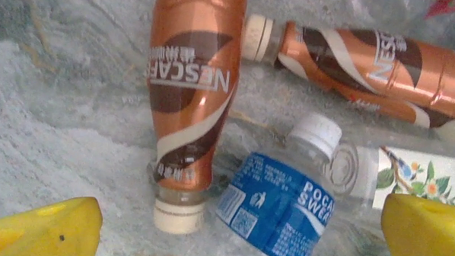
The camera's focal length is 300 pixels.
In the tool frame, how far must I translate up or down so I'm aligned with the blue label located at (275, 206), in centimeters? Down: 5.1 centimeters.
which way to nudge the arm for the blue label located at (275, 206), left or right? Right.
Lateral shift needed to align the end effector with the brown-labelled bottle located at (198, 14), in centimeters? Left: 2.3 centimeters.
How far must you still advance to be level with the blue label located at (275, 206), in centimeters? 5.3 centimeters.
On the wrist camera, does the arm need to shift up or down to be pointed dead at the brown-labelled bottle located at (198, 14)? Up.
